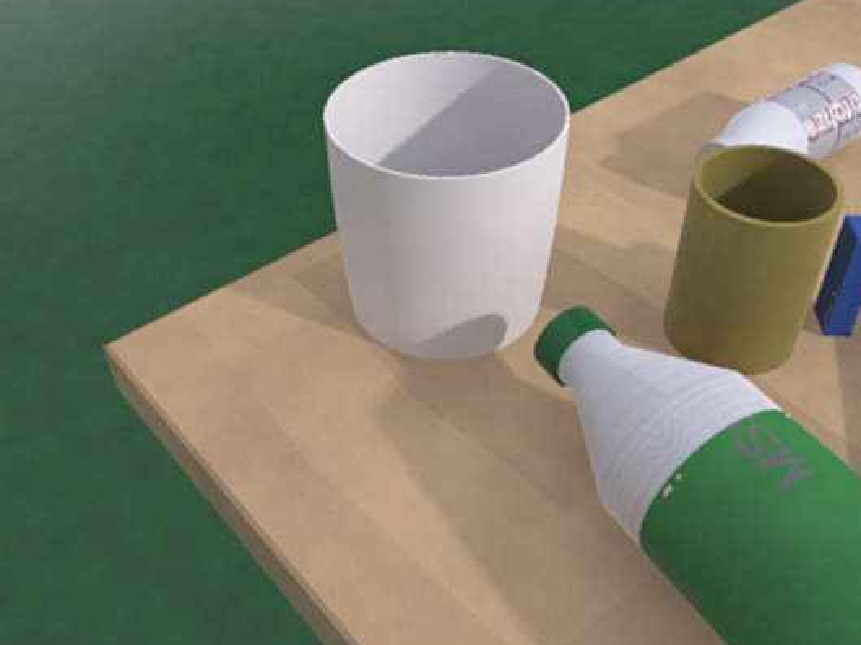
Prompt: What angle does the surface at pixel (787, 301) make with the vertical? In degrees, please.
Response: 0

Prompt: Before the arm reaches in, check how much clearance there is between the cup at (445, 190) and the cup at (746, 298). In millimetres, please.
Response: 51

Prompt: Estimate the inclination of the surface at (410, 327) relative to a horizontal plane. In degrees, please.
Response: 85

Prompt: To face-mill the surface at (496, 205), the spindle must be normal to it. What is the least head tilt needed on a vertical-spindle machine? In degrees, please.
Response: 89

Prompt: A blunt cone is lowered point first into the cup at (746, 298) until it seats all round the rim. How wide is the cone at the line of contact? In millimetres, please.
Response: 52

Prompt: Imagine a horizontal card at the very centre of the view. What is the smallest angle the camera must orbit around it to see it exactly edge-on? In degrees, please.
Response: 43

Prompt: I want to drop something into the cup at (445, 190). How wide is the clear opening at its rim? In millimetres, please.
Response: 97

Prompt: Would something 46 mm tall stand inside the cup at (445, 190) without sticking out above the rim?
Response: yes

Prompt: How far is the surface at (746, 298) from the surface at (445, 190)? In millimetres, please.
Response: 129

